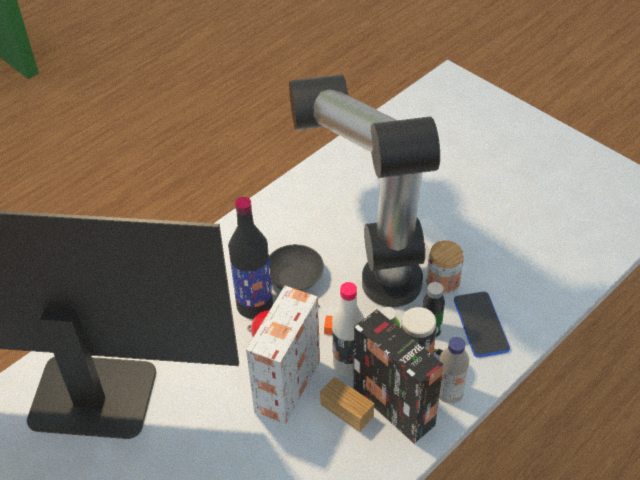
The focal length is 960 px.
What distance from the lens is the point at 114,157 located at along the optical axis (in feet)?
10.450

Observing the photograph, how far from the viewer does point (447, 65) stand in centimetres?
248.9

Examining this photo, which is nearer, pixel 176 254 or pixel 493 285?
pixel 176 254

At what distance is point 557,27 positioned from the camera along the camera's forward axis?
3.619 metres

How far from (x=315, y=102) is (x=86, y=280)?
557 millimetres

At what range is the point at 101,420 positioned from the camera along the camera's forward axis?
178.5cm

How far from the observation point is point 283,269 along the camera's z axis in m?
2.030

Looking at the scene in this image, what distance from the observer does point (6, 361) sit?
8.668 feet

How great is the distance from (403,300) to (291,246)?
267 mm

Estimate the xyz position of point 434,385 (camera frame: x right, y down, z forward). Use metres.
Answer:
(0.197, 0.251, 1.653)

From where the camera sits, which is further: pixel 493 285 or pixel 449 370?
pixel 493 285

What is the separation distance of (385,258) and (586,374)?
0.979m

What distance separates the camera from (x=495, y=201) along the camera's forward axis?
2.158 m

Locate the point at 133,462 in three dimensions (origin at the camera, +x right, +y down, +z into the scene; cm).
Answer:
(-33.8, 40.3, 173.6)

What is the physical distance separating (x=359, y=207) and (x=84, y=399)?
2.436 ft

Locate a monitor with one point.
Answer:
(110, 311)

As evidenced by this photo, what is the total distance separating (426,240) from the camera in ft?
6.619

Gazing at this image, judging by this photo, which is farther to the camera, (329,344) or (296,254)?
(296,254)
